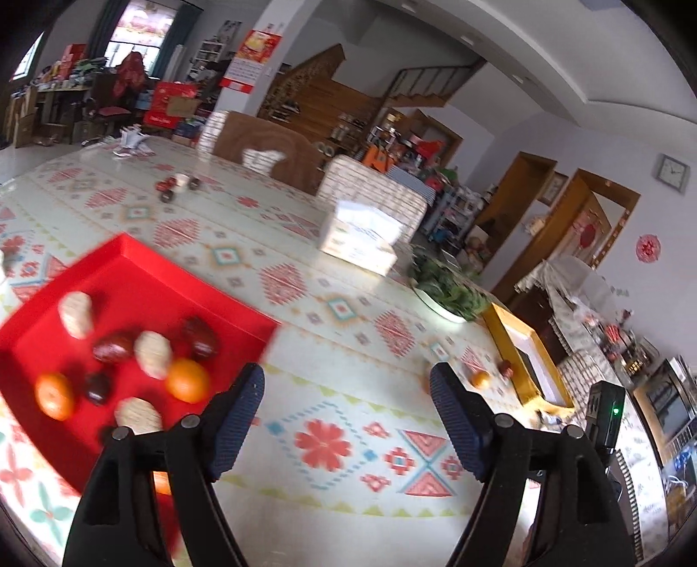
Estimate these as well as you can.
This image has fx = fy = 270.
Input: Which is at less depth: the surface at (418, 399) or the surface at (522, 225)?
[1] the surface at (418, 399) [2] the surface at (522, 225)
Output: 1
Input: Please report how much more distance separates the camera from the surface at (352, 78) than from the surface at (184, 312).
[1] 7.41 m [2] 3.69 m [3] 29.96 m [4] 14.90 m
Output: 2
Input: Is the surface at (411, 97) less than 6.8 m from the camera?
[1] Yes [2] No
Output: 1
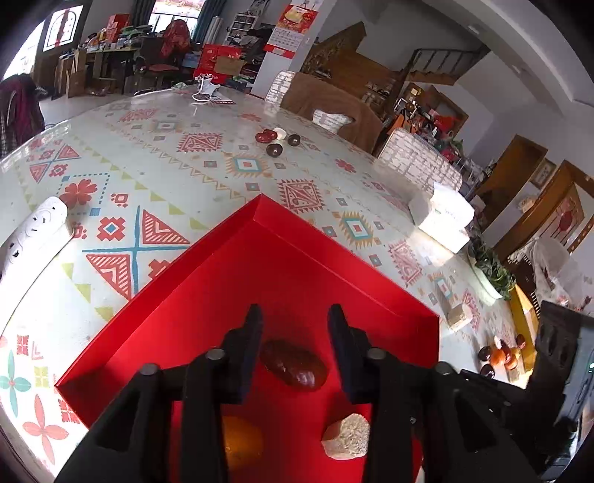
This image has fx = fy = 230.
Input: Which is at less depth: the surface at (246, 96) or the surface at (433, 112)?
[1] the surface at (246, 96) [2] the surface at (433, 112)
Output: 1
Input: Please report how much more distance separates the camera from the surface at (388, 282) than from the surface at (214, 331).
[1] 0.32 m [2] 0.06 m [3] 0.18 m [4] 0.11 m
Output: 2
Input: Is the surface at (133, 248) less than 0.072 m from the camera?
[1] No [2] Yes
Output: 1
